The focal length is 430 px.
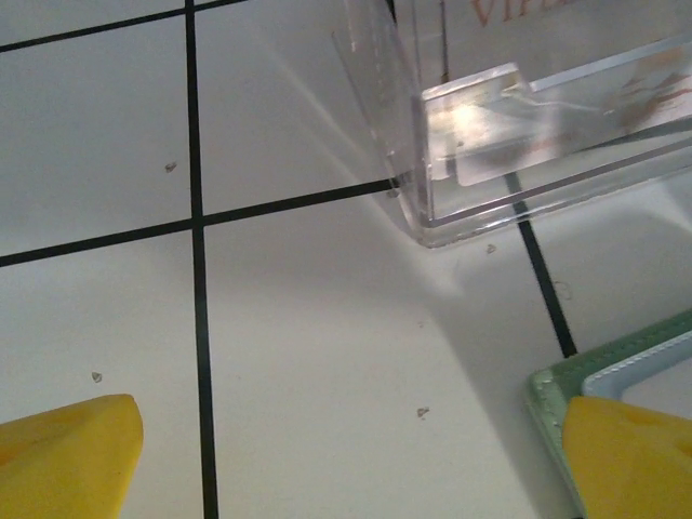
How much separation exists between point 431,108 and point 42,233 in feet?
0.44

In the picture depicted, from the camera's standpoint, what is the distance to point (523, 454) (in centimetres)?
10.6

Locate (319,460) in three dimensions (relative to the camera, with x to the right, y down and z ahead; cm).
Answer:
(-0.6, 5.1, 11.0)

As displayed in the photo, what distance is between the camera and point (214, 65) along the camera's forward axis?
16.3 cm

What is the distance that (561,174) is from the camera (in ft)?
0.40

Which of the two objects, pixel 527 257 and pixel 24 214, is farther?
pixel 24 214

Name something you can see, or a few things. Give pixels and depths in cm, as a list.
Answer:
- smooth tiled table [303,324]: 12.3 cm

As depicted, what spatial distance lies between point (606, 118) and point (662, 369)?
66mm

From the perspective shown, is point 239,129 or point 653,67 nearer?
point 653,67

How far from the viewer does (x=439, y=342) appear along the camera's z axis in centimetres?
11.7

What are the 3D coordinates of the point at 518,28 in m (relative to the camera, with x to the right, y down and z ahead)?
(0.063, -0.085, 0.154)

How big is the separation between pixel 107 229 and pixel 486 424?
13.1 cm

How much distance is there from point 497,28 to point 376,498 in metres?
0.16

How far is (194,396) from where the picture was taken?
0.12 m

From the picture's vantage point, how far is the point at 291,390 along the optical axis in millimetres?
117

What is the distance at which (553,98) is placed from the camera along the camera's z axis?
0.11 meters

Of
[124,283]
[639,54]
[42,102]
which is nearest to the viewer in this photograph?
[639,54]

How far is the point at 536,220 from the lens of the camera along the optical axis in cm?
12.7
